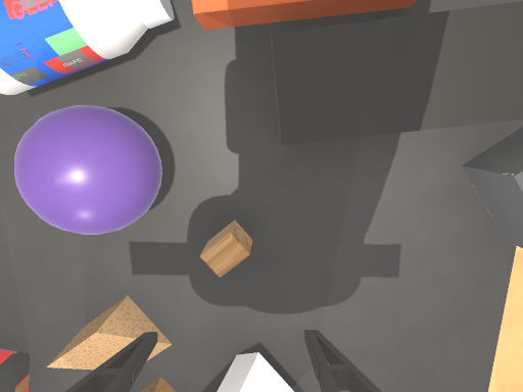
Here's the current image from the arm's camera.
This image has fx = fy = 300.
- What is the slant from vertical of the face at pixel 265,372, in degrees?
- ~30°.
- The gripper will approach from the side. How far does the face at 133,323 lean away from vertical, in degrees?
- ~0°.
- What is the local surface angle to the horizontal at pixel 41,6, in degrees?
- ~2°.
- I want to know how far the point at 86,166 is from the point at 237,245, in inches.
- ~3 inches.
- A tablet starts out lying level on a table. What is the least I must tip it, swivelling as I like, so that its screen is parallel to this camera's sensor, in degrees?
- ~13°.
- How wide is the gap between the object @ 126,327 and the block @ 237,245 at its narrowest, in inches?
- ~3 inches.
